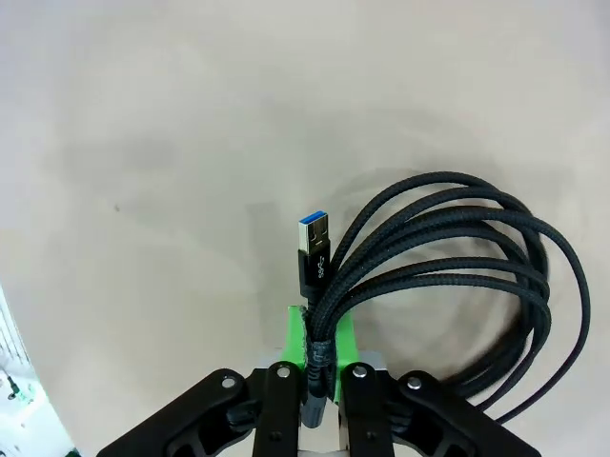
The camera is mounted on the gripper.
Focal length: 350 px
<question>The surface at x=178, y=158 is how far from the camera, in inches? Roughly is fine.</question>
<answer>6 inches</answer>
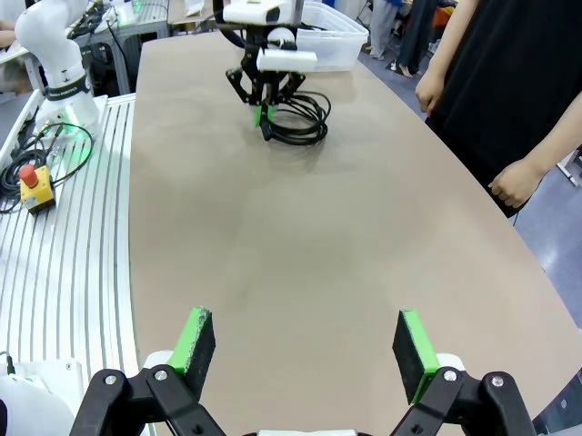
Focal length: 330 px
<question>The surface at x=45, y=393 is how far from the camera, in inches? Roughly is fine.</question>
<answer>13 inches</answer>
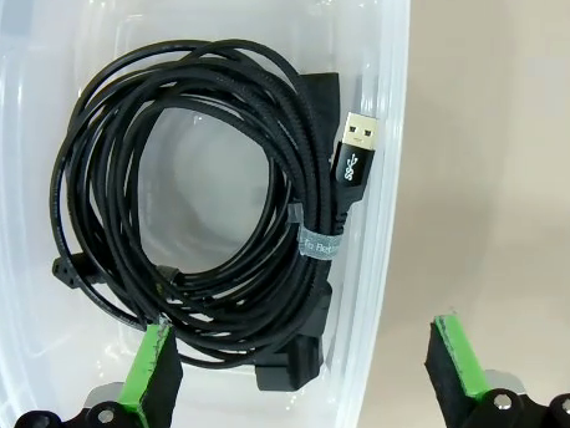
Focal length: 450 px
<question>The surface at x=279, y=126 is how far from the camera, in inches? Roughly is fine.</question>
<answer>7 inches</answer>
